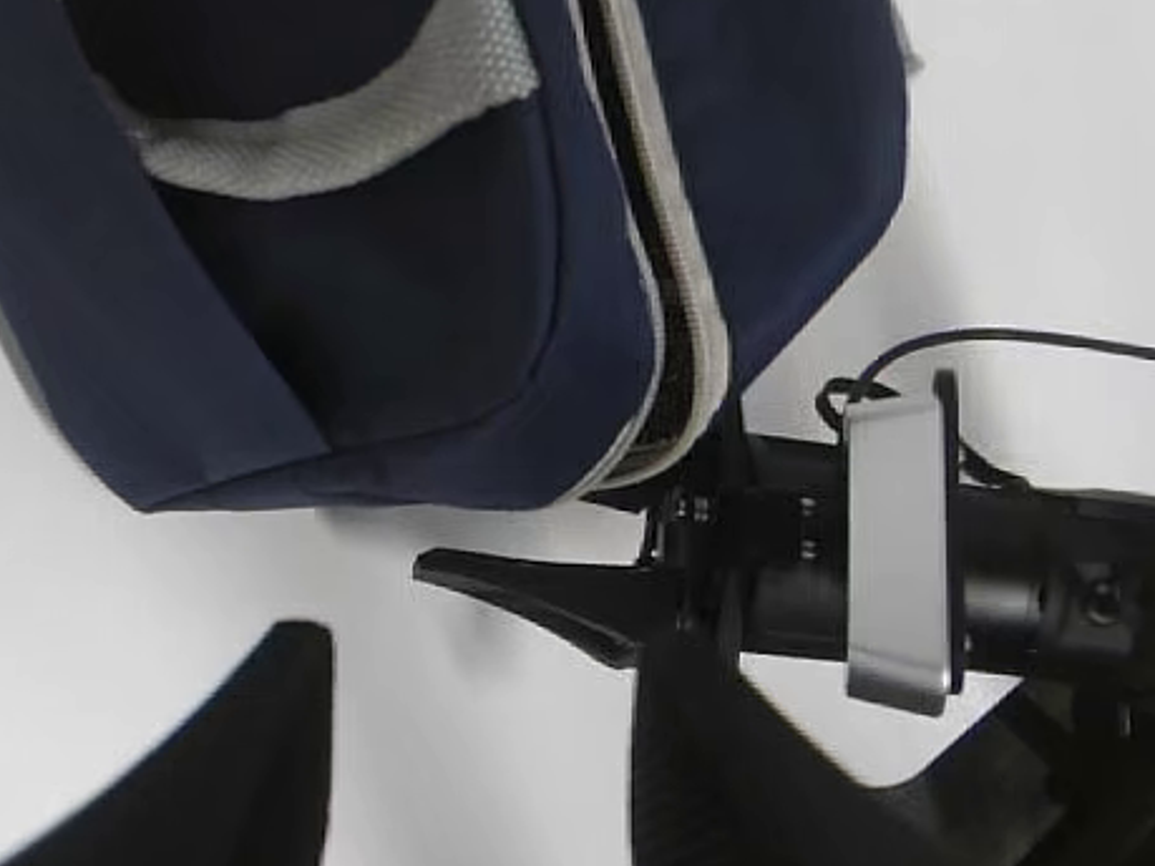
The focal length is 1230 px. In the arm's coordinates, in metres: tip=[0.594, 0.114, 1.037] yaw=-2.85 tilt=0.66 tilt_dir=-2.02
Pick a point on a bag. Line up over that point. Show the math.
Bag: pixel (378, 207)
Spot straight below the gripper: (47, 623)
Error right in the picture ≈ 0.019 m
Error up in the picture ≈ 0.078 m
Picture right, in the arm's axes = (cos(yaw), sin(yaw)) = (cos(-2.85), sin(-2.85)) = (-0.958, -0.287)
Picture up, in the arm's axes = (-sin(yaw), cos(yaw)) = (0.287, -0.958)
Move = error right × picture right + error up × picture up = 0.019 × (-0.958, -0.287) + 0.078 × (0.287, -0.958) = (0.004, -0.080) m
Goal = tip + move = (0.594, 0.114) + (0.004, -0.080) = (0.598, 0.034) m
Length of the move = √(0.004² + (-0.080)²) = 0.080 m
Lined up before moving (within 0.02 m)? 0.080 ≥ 0.02, so no
